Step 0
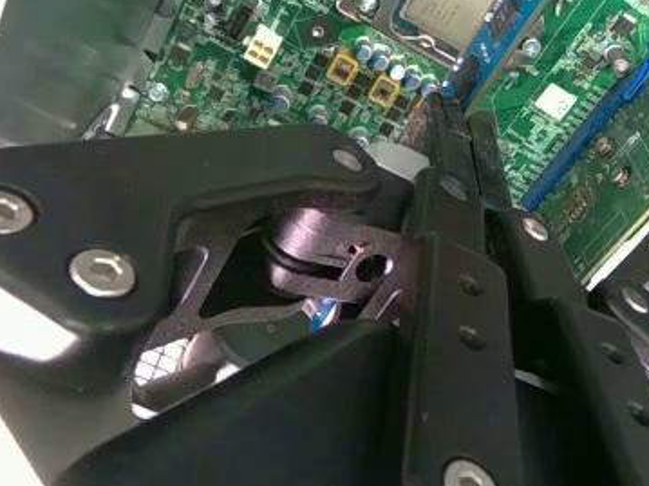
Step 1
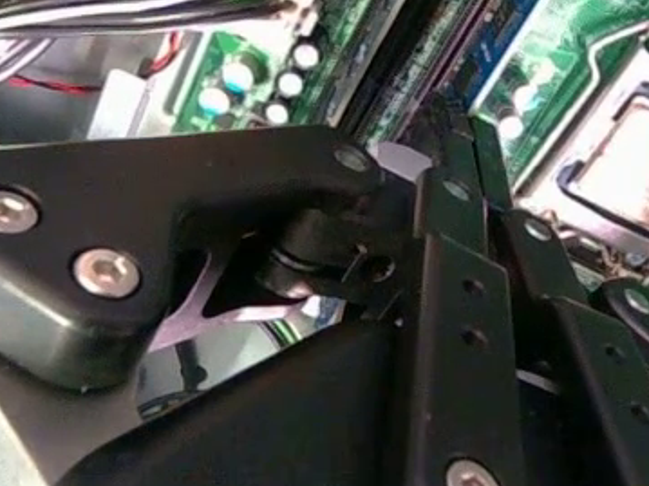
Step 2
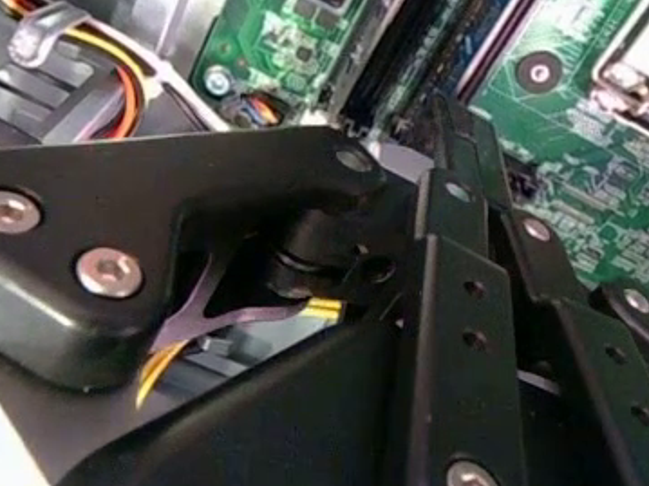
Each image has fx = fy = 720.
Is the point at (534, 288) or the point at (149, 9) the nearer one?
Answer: the point at (534, 288)
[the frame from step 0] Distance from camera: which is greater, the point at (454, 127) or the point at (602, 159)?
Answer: the point at (602, 159)
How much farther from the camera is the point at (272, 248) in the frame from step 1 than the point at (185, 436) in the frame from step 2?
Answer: 4.7 cm
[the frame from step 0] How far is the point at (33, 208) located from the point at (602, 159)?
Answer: 22.3 cm
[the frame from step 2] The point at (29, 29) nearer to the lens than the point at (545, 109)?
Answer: yes
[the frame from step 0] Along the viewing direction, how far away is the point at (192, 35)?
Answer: 27.7 cm
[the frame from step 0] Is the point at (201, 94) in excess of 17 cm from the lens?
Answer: yes
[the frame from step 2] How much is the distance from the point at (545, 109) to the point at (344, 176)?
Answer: 9.5 cm
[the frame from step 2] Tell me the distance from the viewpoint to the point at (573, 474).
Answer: 8.2 cm
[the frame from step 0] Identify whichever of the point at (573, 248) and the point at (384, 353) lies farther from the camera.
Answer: the point at (573, 248)
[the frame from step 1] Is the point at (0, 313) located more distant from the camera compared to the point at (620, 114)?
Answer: no
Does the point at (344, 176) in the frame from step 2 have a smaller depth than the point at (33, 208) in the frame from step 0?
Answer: no
